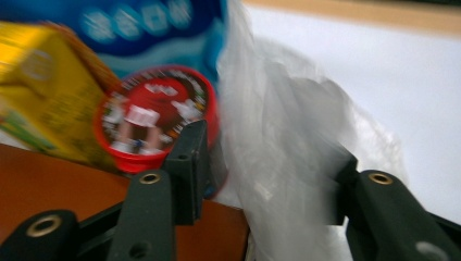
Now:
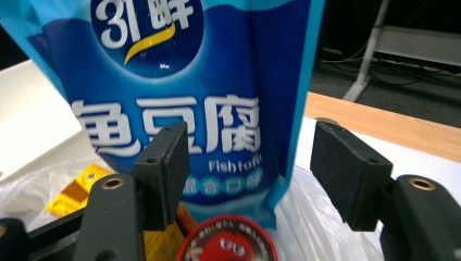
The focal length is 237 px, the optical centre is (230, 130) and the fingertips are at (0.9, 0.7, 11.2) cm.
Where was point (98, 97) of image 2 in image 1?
out of view
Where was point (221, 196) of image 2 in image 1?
[144, 38]
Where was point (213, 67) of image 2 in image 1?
out of view
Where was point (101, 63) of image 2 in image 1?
out of view
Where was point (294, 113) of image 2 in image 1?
out of view
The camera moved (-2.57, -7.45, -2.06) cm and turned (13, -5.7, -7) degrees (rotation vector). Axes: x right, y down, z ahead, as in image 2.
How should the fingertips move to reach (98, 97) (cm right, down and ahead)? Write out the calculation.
Same point in image 1: out of view, so can't triangulate
Depth ≈ 13.7 cm
Right of the camera = (x − centre x) × depth ÷ focal length = (98 − 230) × 13.7 ÷ 237 = -7.6 cm
Down from the camera = (y − centre y) × depth ÷ focal length = (97 − 130) × 13.7 ÷ 237 = -1.9 cm
From the fingertips = (right, down, depth) − fingertips = (-7.6, -1.9, 13.7) − (0.9, 0.7, 11.2) = (-8.5, -2.6, 2.5) cm
Between the fingers? no
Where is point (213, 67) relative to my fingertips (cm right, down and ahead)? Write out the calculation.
Same point in image 1: out of view, so can't triangulate
Depth ≈ 12.4 cm
Right of the camera = (x − centre x) × depth ÷ focal length = (213 − 230) × 12.4 ÷ 237 = -0.9 cm
Down from the camera = (y − centre y) × depth ÷ focal length = (67 − 130) × 12.4 ÷ 237 = -3.3 cm
From the fingertips = (right, down, depth) − fingertips = (-0.9, -3.3, 12.4) − (0.9, 0.7, 11.2) = (-1.8, -4.0, 1.2) cm
Between the fingers? no
